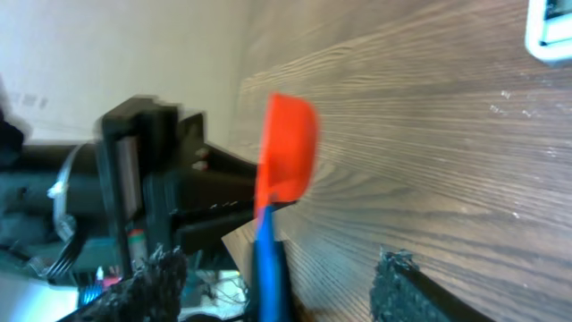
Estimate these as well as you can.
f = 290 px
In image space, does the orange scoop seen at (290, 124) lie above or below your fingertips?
The orange scoop seen at (290, 124) appears above the fingertips in the photo.
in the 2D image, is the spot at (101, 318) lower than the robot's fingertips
Yes.
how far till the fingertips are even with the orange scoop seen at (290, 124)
It's 7 centimeters.
